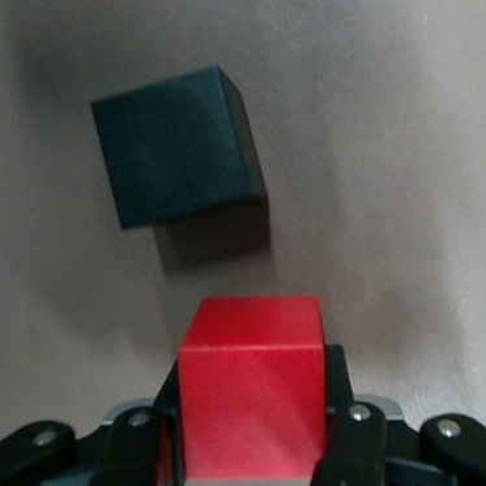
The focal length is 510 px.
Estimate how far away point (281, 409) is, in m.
0.119
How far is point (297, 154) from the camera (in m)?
0.161
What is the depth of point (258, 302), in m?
0.149
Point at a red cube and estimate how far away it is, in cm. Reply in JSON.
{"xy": [252, 379], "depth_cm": 11.8}
